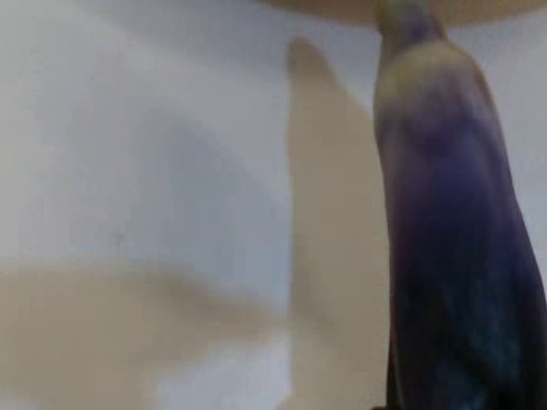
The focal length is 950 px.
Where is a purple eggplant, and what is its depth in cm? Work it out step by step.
Pixel: (461, 249)
Edges: (391, 295), (542, 286)
Span in the image = √((542 − 391)² + (295 − 286)²) = 151 px
True span ≈ 2.5 cm
Distance = focal length × true span ÷ span in the image = 950 × 2.5 ÷ 151 = 15.7 cm
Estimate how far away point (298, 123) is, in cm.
25.1
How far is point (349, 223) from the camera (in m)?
0.250
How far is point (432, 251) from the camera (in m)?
0.154
